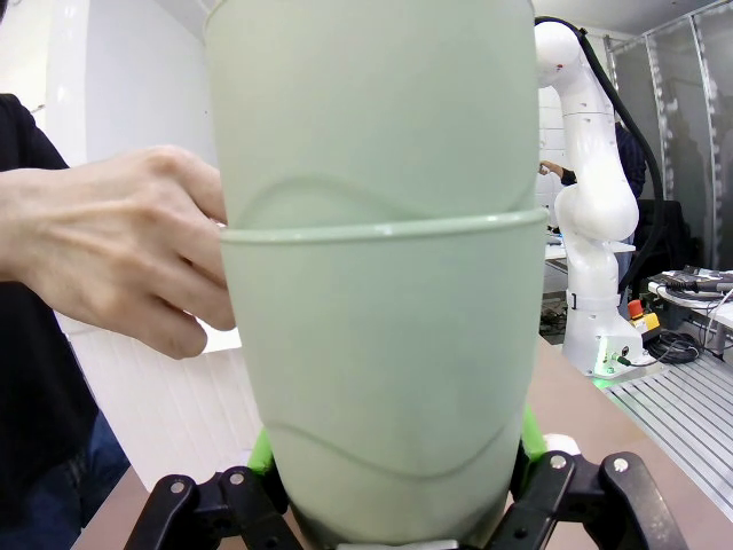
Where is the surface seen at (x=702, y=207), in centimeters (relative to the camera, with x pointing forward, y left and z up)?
(271.9, -287.8, 65.5)

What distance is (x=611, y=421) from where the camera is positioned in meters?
0.419

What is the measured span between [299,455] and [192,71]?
11.781 feet

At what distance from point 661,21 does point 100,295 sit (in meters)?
4.500

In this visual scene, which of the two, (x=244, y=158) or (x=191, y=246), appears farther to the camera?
(x=191, y=246)

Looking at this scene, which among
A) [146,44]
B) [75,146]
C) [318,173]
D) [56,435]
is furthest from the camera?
[146,44]

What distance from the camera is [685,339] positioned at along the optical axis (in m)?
0.826

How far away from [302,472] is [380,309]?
4.8cm

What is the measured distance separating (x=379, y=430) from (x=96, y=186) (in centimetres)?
14.8

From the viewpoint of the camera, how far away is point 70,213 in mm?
137

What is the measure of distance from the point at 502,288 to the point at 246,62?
6.0cm

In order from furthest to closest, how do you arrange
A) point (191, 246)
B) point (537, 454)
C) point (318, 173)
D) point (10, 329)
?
1. point (10, 329)
2. point (191, 246)
3. point (537, 454)
4. point (318, 173)

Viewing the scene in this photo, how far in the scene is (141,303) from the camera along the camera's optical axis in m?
0.145

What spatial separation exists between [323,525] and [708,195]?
3915mm

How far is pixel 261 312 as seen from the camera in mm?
76

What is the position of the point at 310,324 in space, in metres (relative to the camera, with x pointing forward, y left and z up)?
(0.071, 0.010, -0.007)

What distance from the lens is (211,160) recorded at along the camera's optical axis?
3298mm

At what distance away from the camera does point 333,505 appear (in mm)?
88

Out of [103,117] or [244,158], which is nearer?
[244,158]

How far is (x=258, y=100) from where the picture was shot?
6.5cm

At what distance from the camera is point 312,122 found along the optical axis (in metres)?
0.062

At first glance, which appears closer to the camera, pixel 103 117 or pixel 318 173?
pixel 318 173

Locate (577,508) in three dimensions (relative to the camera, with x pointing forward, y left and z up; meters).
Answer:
(0.085, -0.053, -0.057)
